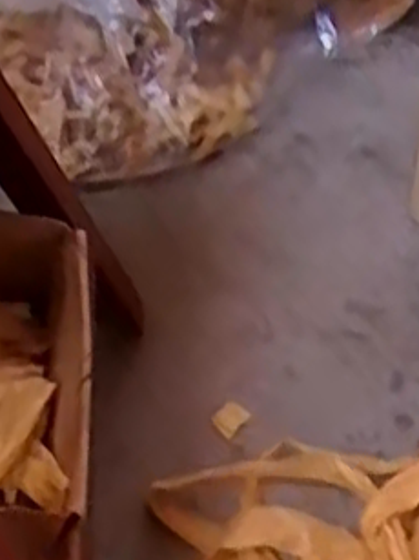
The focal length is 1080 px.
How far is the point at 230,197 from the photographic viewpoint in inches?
38.26

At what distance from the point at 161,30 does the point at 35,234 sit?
0.337 meters

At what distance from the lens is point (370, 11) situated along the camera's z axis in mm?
1074

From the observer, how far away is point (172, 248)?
0.936 m

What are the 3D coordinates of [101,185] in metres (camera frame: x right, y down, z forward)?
(-0.094, -0.082, 0.947)

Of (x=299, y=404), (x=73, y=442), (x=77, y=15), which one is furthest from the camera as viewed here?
(x=77, y=15)

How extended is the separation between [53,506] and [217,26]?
1.786 feet

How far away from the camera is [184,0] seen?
0.952 m

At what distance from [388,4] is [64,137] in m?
0.354

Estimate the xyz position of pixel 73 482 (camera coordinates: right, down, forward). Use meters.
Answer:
(-0.073, 0.109, 0.575)

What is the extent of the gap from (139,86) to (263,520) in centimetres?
43.5

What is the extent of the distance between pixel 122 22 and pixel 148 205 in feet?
0.508

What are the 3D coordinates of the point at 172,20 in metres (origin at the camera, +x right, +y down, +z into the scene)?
(-0.033, -0.228, 0.973)

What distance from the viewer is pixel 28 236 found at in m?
0.706

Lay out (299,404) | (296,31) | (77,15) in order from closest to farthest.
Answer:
(299,404), (77,15), (296,31)

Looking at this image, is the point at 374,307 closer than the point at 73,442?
No

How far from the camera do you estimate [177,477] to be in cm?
76.4

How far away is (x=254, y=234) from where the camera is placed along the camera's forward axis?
949 mm

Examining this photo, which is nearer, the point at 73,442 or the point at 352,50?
the point at 73,442

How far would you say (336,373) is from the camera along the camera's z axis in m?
0.820

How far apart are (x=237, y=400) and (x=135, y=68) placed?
32.1cm

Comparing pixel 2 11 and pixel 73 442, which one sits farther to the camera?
pixel 2 11

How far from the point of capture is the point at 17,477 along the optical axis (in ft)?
2.017
